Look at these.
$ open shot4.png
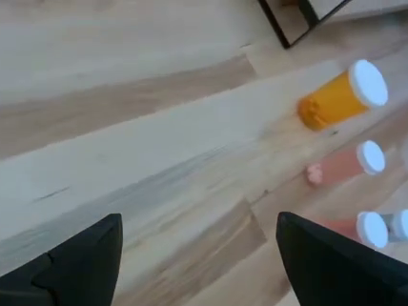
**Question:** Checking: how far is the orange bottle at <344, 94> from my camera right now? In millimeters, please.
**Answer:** I'd say 279 millimetres.

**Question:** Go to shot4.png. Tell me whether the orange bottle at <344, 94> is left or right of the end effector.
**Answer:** Easy: right.

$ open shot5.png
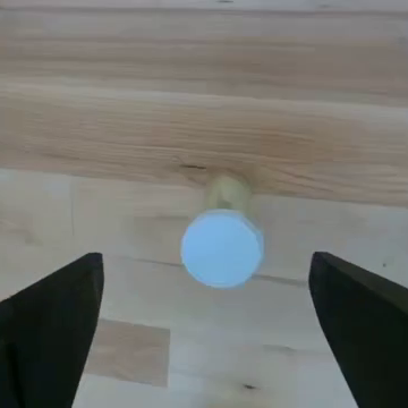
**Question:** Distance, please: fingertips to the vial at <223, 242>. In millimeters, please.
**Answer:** It measures 10 millimetres.

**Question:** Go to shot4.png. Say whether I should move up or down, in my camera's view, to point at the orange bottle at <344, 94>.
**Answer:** Needs to go up.

